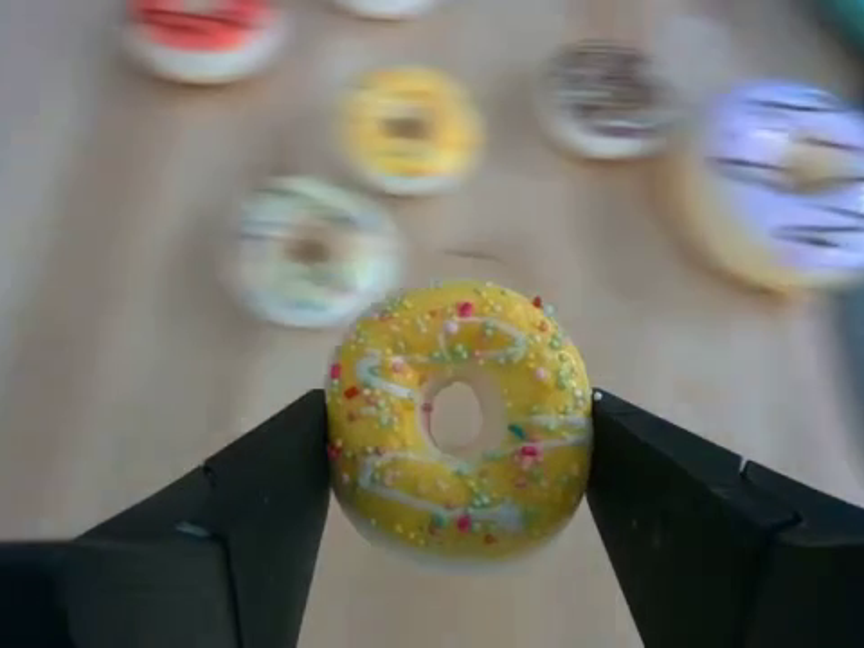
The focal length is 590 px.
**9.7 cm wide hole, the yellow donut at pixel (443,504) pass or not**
Yes

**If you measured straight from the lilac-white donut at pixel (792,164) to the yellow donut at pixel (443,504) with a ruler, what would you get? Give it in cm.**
20.1 cm

